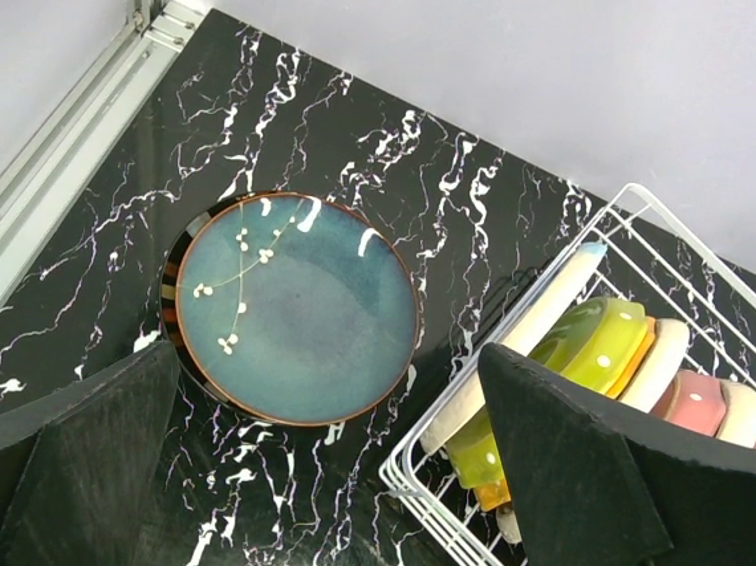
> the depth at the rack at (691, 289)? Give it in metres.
About 0.655 metres.
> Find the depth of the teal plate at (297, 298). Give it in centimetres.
46.8 centimetres or so.
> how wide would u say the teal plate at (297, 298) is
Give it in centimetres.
Close to 21.1 centimetres.
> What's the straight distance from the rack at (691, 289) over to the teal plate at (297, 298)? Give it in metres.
Close to 0.524 metres.
